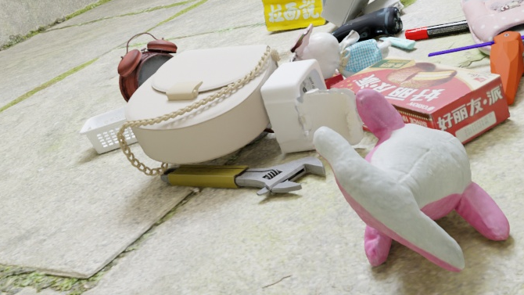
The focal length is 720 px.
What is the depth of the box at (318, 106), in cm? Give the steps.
Edge pixels: (264, 107), (355, 95)
True size across the view: about 12.1 cm
Size in pixels = sqrt((355 - 264)^2 + (107 - 95)^2) = 92 px
Depth = focal length * true size / size in pixels = 720 * 12.1 / 92 = 94.7 cm
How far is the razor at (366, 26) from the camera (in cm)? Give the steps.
Edge pixels: (333, 35), (400, 18)
True size across the view: about 13.3 cm
Size in pixels = sqrt((400 - 333)^2 + (35 - 18)^2) = 69 px
Depth = focal length * true size / size in pixels = 720 * 13.3 / 69 = 138.8 cm
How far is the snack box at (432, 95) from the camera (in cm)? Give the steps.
Edge pixels: (335, 84), (509, 115)
True size across the view: about 23.1 cm
Size in pixels = sqrt((509 - 335)^2 + (115 - 84)^2) = 177 px
Depth = focal length * true size / size in pixels = 720 * 23.1 / 177 = 94.0 cm
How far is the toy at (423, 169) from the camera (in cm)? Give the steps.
Edge pixels: (355, 93), (461, 269)
True size across the view: about 18.8 cm
Size in pixels = sqrt((461 - 355)^2 + (269 - 93)^2) = 205 px
Depth = focal length * true size / size in pixels = 720 * 18.8 / 205 = 66.0 cm
